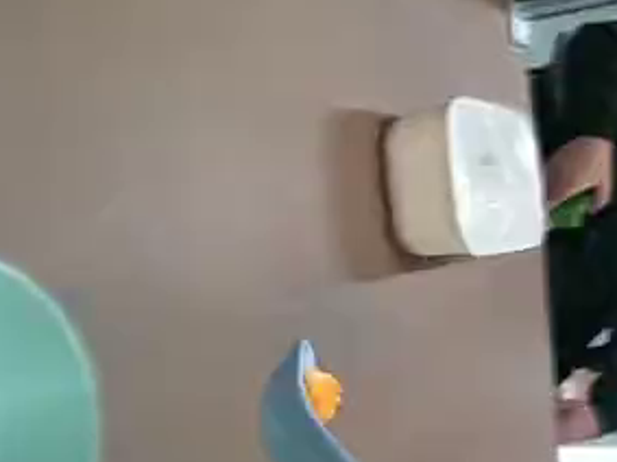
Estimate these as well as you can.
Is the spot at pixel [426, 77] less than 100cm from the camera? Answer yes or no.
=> Yes.
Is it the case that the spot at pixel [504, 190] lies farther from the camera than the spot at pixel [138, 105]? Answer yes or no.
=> Yes.
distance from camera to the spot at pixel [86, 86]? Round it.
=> It's roughly 41cm from the lens.
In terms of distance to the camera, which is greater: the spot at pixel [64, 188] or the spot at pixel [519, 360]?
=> That would be the spot at pixel [519, 360].
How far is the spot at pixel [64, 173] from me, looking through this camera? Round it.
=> That's 39cm.
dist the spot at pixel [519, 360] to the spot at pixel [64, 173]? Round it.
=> I'd say 60cm.
